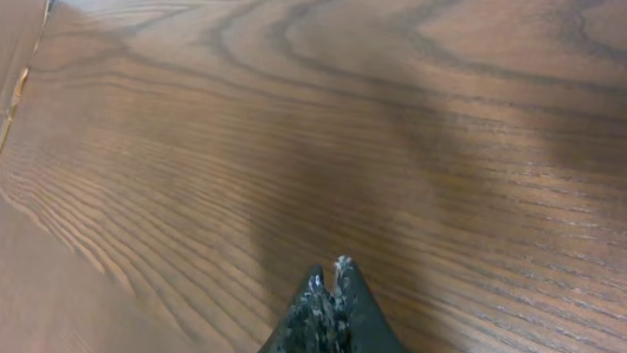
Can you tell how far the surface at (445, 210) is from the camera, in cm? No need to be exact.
approx. 20 centimeters
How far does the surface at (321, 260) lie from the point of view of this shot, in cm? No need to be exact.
approx. 24 centimeters
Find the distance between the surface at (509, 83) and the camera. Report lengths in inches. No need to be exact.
approx. 8 inches
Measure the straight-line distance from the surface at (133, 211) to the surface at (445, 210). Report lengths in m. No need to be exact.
approx. 0.31 meters
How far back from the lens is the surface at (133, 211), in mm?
approx. 383 millimeters
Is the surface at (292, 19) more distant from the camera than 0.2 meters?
yes
